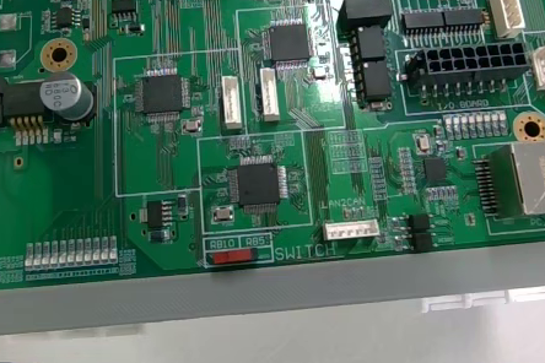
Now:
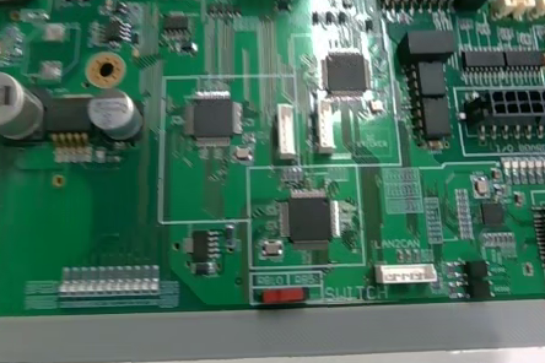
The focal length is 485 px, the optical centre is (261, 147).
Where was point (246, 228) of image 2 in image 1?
[197, 196]
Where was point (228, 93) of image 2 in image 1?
[176, 70]
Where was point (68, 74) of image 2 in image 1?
[22, 61]
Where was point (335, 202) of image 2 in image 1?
[282, 167]
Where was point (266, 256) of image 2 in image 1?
[218, 222]
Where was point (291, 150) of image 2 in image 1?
[237, 120]
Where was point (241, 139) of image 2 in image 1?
[190, 112]
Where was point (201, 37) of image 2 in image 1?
[149, 18]
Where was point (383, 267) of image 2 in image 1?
[330, 225]
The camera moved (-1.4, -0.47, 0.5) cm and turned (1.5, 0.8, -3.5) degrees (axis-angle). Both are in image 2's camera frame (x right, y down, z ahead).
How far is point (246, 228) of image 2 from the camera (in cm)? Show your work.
Match in image 1: (197, 196)
Lens distortion: small
Corrected for the turn = (197, 196) rotated by (-1.5, -0.8, 3.5) degrees = (187, 205)
Disparity in x = 187 - 246 = -59 px
Pixels from centre = 187 - 261 = -74 px
Depth = (focal length * move right - pixels from centre * move ahead) / disparity = (485 * (-1.4) - (-74) * 0.5) / (-59) = (-679 - (-37)) / (-59) = -642 / (-59) = 10.9 cm
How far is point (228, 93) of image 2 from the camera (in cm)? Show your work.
Match in image 1: (176, 70)
Lens distortion: small
Corrected for the turn = (176, 70) rotated by (-1.5, -0.8, 3.5) degrees = (174, 78)
Disparity in x = 174 - 228 = -54 px
Pixels from centre = 174 - 261 = -87 px
Depth = (focal length * move right - pixels from centre * move ahead) / disparity = (485 * (-1.4) - (-87) * 0.5) / (-54) = (-679 - (-43.5)) / (-54) = -635.5 / (-54) = 11.8 cm
